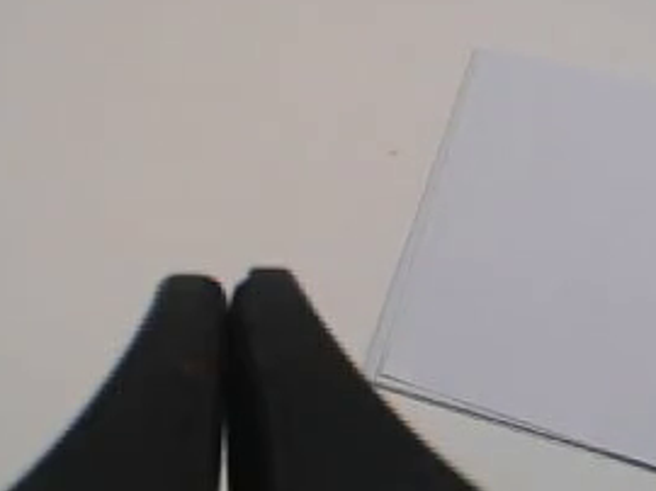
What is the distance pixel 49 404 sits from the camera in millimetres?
379

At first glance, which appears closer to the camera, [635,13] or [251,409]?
[251,409]

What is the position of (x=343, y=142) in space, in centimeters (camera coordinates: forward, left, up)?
(49.1, -0.7, 4.2)

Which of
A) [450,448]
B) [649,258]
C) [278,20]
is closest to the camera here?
[450,448]

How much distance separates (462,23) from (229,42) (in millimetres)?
114

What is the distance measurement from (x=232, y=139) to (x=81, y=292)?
4.11 inches

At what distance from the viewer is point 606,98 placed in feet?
1.728

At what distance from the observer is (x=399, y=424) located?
0.298 feet

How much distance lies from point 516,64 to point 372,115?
0.079 metres

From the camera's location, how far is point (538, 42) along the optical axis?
0.564 meters

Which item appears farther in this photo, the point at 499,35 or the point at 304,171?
the point at 499,35

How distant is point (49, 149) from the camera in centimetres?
47.3

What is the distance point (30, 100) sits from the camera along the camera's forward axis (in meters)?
0.496

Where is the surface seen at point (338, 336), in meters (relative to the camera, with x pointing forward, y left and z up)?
(0.408, -0.003, -0.030)

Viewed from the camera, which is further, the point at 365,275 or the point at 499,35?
the point at 499,35

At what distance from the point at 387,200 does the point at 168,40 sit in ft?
0.474

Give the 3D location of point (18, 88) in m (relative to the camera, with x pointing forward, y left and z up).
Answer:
(0.502, 0.133, 0.067)

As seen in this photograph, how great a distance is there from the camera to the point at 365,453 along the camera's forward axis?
0.278 ft

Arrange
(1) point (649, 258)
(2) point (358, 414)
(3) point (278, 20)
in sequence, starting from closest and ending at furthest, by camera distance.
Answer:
(2) point (358, 414), (1) point (649, 258), (3) point (278, 20)

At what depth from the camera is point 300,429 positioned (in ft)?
0.288

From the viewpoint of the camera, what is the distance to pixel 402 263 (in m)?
0.436

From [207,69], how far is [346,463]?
0.455m
